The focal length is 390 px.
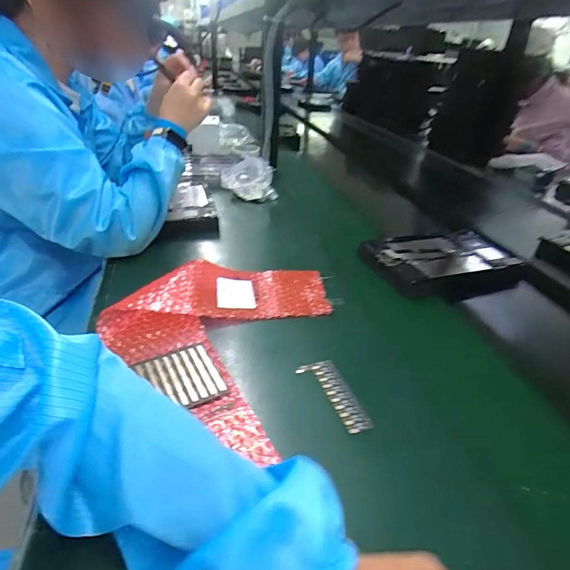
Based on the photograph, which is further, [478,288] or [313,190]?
[313,190]

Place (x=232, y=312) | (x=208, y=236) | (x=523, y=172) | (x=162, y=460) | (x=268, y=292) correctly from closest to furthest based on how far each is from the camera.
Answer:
(x=162, y=460)
(x=232, y=312)
(x=268, y=292)
(x=208, y=236)
(x=523, y=172)

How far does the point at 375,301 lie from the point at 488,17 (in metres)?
0.947

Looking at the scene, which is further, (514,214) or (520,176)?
(520,176)

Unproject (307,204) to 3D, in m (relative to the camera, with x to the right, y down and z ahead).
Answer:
(0.101, -0.360, 1.768)

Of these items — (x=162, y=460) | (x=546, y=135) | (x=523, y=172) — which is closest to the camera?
(x=162, y=460)

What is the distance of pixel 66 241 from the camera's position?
1.970ft

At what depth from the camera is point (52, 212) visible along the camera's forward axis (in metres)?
0.603

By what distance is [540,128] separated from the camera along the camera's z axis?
1.513 meters

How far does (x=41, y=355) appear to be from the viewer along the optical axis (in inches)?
10.08

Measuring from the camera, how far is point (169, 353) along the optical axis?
45.6 cm

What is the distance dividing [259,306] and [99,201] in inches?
11.21

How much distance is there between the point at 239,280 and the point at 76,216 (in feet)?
0.850

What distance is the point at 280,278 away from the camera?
60.4 cm

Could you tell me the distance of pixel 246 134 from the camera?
136.0cm

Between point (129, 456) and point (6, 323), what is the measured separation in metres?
0.120

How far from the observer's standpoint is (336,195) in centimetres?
172.5

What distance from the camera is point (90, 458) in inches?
9.68

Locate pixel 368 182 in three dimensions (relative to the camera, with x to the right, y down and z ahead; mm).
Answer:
(350, -430, 1655)

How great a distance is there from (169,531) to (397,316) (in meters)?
0.411

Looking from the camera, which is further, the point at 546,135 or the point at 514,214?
the point at 546,135

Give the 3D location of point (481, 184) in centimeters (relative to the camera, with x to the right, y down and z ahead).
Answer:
(60.8, -31.0, 122.2)

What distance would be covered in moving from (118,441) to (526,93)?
67.16 inches
